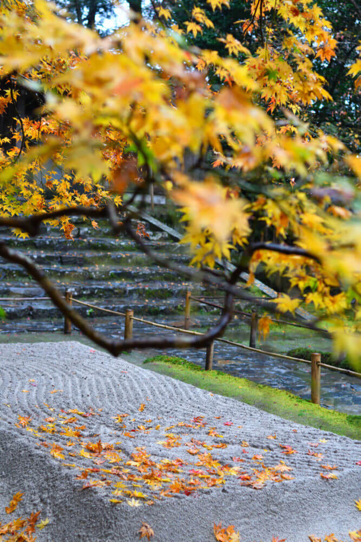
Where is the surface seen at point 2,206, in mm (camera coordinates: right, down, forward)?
(-2106, -767, 5691)

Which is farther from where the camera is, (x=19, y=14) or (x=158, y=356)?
(x=158, y=356)

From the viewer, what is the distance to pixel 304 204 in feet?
5.29

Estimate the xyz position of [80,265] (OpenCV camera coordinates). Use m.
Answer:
(-2.70, -0.14, 12.95)

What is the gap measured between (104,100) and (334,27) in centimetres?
1381

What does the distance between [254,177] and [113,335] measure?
7.80 meters

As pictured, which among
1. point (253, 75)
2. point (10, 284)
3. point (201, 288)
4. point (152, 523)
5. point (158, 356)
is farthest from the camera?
point (201, 288)

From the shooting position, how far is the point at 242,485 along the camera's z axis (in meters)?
3.45

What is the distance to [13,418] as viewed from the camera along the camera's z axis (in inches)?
183

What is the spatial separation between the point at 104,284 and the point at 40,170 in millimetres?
7349

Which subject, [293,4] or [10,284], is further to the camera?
[10,284]

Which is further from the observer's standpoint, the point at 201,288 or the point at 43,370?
the point at 201,288

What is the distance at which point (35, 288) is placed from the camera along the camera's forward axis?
36.4 feet

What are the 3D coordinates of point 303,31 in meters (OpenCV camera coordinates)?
(1.01, -1.96, 3.94)

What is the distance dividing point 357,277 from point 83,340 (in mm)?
7715

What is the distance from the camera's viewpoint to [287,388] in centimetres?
655

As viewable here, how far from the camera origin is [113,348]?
1493 millimetres

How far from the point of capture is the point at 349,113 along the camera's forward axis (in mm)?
14961

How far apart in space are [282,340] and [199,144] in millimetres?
8767

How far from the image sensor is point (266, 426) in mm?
4691

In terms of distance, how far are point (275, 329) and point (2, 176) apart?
971cm

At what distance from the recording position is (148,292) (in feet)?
40.3

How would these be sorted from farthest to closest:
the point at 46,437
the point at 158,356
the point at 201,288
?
the point at 201,288
the point at 158,356
the point at 46,437
